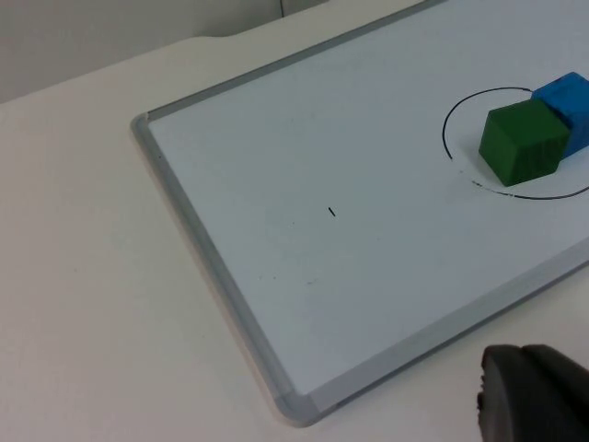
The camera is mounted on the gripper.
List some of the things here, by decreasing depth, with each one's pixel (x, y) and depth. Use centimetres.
1. whiteboard: [345, 211]; 51.0 cm
2. green cube: [525, 141]; 47.2 cm

